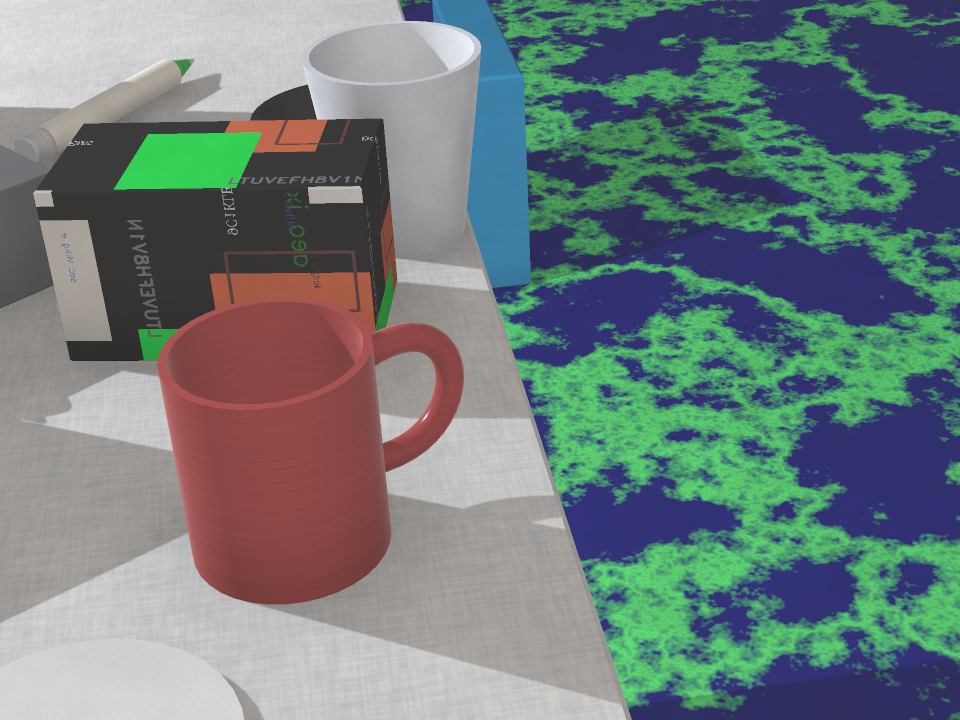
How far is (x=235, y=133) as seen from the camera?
62.6 centimetres

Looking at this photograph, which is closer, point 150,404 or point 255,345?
point 255,345

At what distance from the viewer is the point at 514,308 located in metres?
2.095

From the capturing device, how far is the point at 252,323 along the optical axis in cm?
51.2

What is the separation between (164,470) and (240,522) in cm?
9.2

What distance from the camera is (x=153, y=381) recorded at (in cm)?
61.3

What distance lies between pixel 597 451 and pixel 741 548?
23.5 cm

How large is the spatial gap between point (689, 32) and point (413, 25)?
7.747 feet

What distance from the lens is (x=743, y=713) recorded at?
4.699ft

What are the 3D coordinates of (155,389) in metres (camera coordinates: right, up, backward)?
(-0.128, -0.012, -0.607)

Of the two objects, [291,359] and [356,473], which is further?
[291,359]

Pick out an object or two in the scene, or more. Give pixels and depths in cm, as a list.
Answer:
- cup (408, 115): 64.7 cm
- marker (102, 108): 82.7 cm

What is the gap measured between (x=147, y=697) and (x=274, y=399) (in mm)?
117

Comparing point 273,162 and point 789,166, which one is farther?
point 789,166

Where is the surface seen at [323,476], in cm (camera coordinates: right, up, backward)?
(-4.8, -3.6, -47.3)

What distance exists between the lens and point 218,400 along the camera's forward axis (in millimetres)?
518

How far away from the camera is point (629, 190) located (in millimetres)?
2390

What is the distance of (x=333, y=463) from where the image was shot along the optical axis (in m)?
0.473
